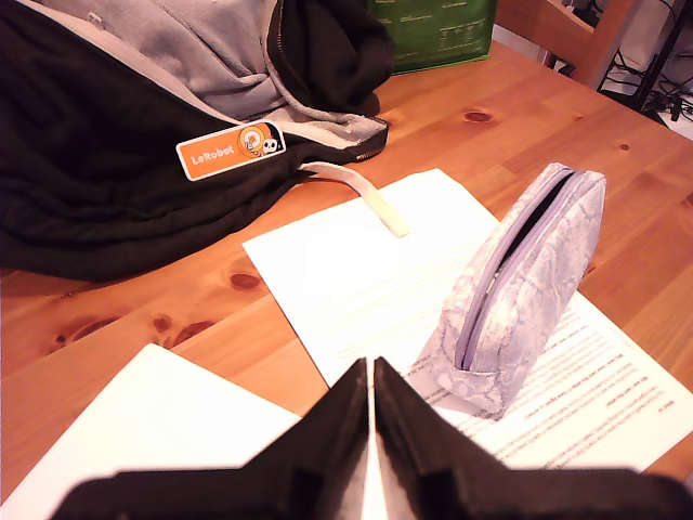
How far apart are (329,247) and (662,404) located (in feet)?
0.862

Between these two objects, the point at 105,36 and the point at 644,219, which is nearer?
the point at 105,36

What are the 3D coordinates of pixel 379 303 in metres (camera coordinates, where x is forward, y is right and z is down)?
(0.374, 0.020, 0.029)

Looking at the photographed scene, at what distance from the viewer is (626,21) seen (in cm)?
61.9

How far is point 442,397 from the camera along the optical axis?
325 mm

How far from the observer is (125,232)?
1.264 feet

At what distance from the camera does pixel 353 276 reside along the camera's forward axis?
0.391 metres

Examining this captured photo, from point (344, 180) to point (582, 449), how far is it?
292mm

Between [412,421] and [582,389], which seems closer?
[412,421]

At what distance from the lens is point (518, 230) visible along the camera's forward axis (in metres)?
0.300

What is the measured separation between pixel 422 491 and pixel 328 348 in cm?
27.7

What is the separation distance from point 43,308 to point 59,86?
0.551 ft

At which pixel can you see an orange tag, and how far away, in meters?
(230, 148), 0.466 meters

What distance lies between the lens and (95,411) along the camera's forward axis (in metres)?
0.313

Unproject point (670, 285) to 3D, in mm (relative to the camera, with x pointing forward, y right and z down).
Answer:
(393, 253, 16)

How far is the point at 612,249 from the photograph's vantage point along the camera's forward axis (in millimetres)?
418

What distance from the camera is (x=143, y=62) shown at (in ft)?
1.350

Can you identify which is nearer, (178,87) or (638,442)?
(638,442)
